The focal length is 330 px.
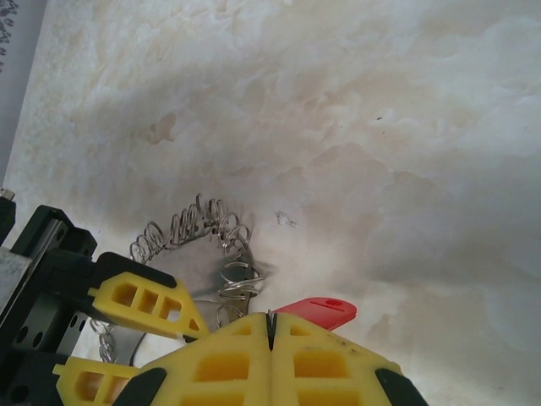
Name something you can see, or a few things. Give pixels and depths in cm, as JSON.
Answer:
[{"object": "red-headed key", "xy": [316, 312], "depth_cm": 12.1}]

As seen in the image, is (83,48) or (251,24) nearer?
(251,24)

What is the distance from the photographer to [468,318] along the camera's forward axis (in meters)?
0.13

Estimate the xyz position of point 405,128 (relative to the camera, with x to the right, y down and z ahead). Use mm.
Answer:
(63, -36, 154)

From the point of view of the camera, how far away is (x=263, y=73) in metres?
0.22

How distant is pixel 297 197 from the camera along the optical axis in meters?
0.19

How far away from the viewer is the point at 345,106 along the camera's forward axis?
176mm

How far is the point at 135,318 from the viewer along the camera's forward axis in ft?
0.51

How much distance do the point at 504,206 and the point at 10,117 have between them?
80.3cm

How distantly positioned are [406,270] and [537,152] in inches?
2.58

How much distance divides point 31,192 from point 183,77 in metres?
0.36

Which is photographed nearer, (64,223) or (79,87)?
(64,223)

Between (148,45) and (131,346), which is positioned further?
(148,45)

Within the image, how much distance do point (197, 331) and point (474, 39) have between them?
18.6 cm

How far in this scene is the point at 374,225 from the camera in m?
0.15

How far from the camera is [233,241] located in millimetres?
211

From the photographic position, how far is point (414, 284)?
0.14 meters

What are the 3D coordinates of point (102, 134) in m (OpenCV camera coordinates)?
(-0.186, -0.080, 0.367)
